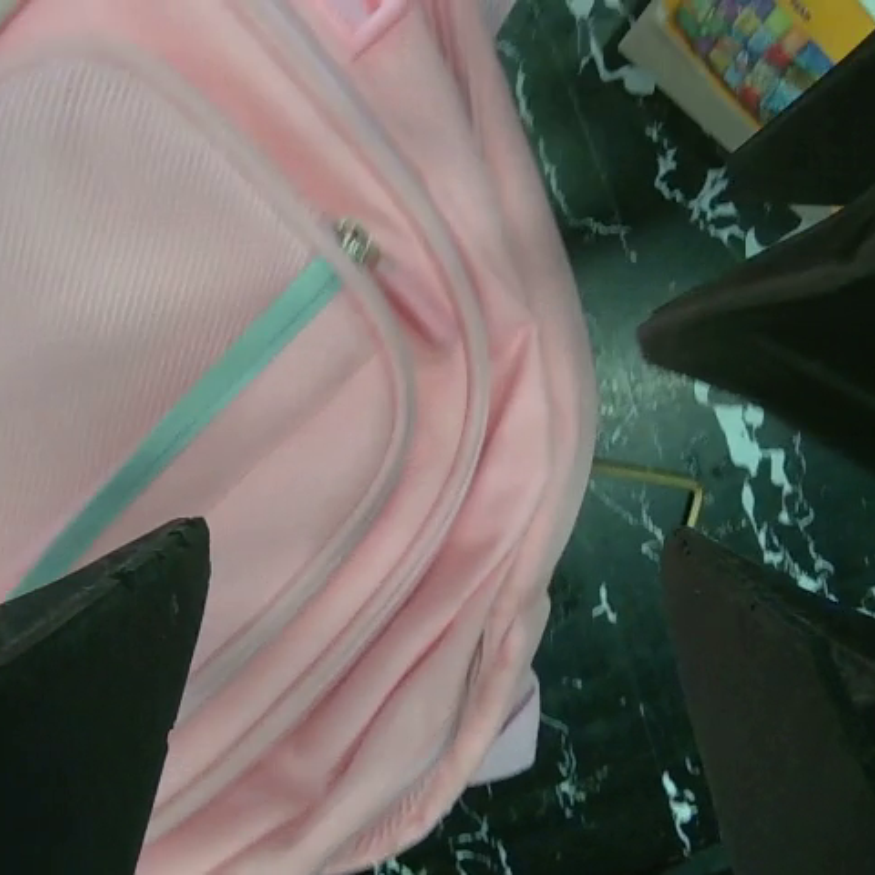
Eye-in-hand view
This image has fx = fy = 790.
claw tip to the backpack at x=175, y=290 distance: 9.9 cm.
